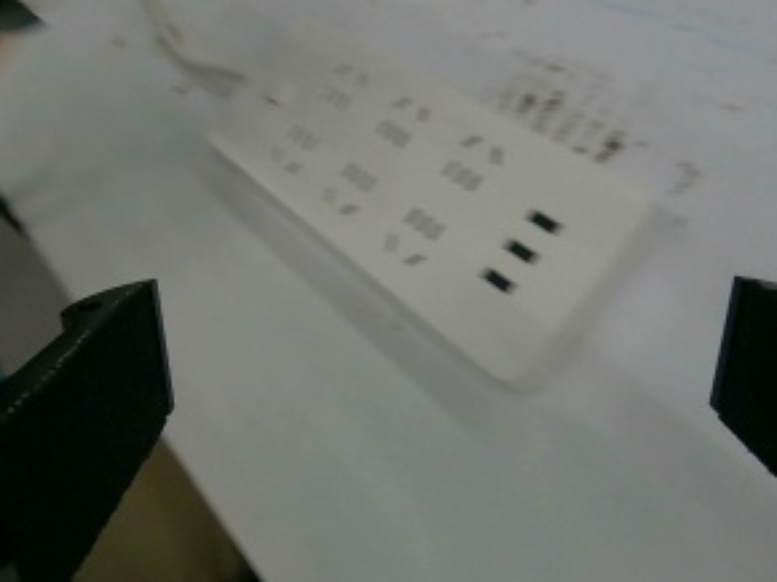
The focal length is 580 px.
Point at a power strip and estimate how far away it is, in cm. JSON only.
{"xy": [486, 223], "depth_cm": 22.8}
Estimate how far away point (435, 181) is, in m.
0.244
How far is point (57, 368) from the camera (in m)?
0.068
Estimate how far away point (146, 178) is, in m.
0.366
